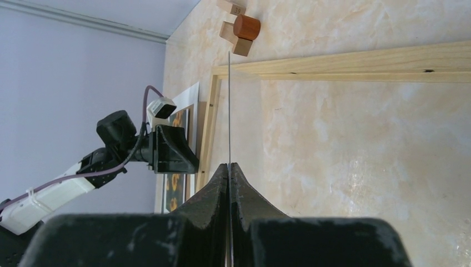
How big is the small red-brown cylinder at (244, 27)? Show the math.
Real size ~ 3.7 cm
Edges: (234, 24), (259, 31)
Size in the image = sqrt((259 - 234)**2 + (31 - 24)**2) = 26 px
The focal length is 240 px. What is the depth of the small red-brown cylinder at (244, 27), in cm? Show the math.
Depth = focal length * real size / size in the image = 240 * 3.7 / 26 = 34.2 cm
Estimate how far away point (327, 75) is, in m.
0.229
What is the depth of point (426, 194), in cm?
15.5
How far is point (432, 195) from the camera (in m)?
0.152
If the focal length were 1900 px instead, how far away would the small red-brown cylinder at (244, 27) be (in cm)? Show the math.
Depth = focal length * real size / size in the image = 1900 * 3.7 / 26 = 270.4 cm
